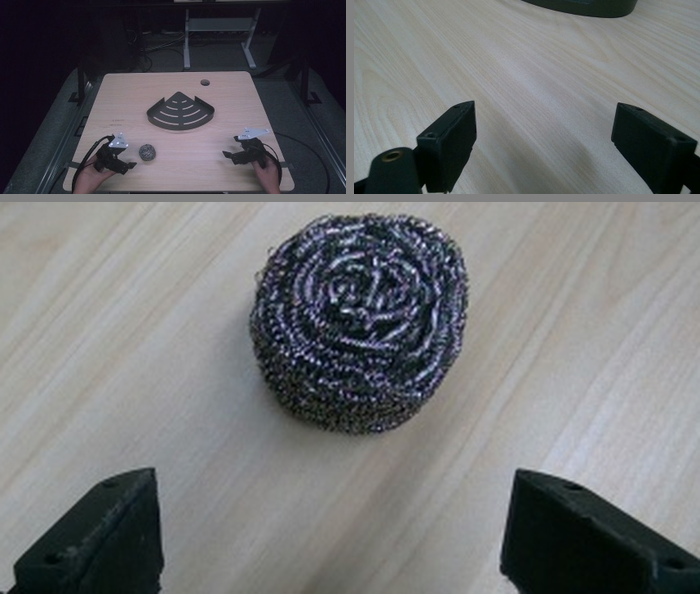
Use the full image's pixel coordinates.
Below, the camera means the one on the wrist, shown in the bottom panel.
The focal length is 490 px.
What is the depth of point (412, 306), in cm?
11.9
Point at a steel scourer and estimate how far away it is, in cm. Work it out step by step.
Position in the image: (361, 320)
Opposite edges: (250, 323), (464, 323)
Apparent span = 464 − 250 = 214 px
Physical span ≈ 5.4 cm
Depth = focal length × physical span ÷ apparent span = 490 × 5.4 ÷ 214 = 12.4 cm
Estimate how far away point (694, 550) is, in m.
0.143
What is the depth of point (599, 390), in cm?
15.6
